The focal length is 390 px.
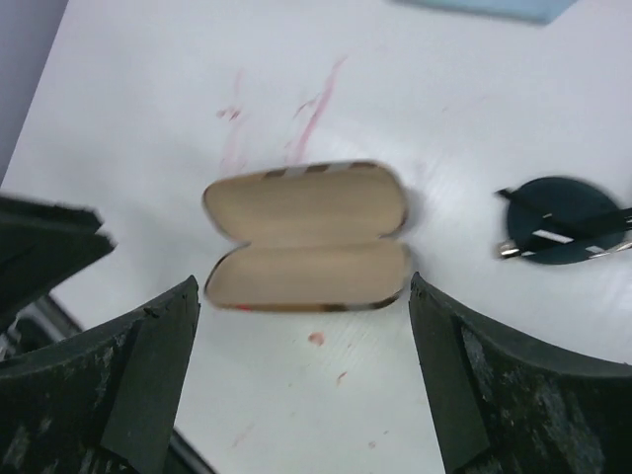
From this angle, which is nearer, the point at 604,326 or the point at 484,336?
the point at 484,336

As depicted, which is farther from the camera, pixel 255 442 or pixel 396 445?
pixel 255 442

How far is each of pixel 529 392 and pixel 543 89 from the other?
244 millimetres

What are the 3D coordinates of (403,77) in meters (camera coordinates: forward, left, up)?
(0.284, -0.062, 0.119)

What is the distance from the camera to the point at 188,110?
0.373 m

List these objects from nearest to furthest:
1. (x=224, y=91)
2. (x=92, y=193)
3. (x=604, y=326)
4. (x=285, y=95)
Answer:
(x=604, y=326), (x=285, y=95), (x=224, y=91), (x=92, y=193)

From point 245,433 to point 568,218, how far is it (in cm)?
29.0

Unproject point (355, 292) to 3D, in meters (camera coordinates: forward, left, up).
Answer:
(0.251, -0.023, -0.035)

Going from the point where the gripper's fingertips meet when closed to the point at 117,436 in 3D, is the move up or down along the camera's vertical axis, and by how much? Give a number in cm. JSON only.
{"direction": "down", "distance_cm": 2.5}

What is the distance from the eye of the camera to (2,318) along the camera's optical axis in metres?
0.183

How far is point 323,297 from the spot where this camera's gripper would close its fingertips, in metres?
0.109

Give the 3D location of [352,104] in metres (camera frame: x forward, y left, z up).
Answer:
(0.301, -0.026, 0.105)

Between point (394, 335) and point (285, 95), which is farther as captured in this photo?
point (285, 95)

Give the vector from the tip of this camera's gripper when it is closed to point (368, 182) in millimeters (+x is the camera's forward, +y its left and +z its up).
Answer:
(100, -38, 56)

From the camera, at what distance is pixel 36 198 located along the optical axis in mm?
472

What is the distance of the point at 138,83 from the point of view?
40.5 centimetres

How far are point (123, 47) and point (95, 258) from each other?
0.317 m

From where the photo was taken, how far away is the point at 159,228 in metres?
0.380

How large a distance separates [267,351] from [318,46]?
0.833ft

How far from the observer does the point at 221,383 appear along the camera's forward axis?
0.338 metres

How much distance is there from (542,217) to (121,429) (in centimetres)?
23.6

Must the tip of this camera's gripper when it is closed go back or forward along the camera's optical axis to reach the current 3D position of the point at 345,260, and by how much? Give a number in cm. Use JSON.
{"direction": "forward", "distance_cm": 14.1}

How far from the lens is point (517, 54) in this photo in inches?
9.92

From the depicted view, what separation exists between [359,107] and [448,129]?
70 millimetres

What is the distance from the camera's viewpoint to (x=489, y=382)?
77mm

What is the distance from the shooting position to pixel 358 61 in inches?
11.80

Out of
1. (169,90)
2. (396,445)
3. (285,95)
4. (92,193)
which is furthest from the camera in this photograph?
(92,193)
